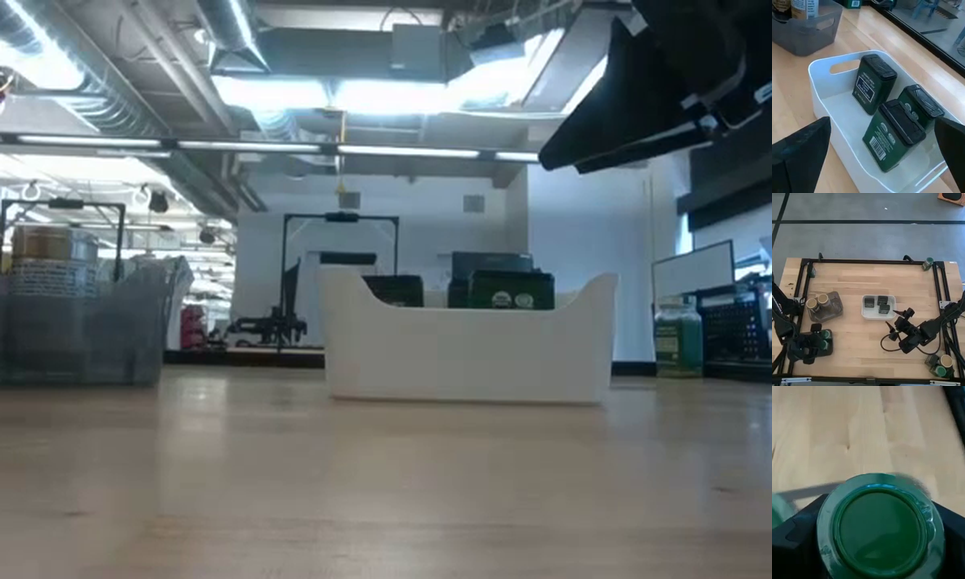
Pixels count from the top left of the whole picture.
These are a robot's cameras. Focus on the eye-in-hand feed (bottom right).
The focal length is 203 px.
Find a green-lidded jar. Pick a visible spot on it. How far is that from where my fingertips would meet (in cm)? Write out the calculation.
Where the fingertips would meet: pixel (866, 504), depth ≈ 11.0 cm
Green-lidded jar: pixel (880, 524), depth ≈ 7.0 cm
Ahead = object depth - fingertip depth = 7.0 - 11.0 = -4.0 cm
Right of the fingertips ≈ 0.1 cm
Down from the fingertips ≈ 0.0 cm
Total distance = √(ahead² + right² + down²) = √((-4.0)² + 0.1² + 0.0²) = 4.0 cm
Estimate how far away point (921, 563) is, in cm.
6.5
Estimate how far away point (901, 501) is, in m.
0.074
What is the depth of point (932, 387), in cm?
29.7
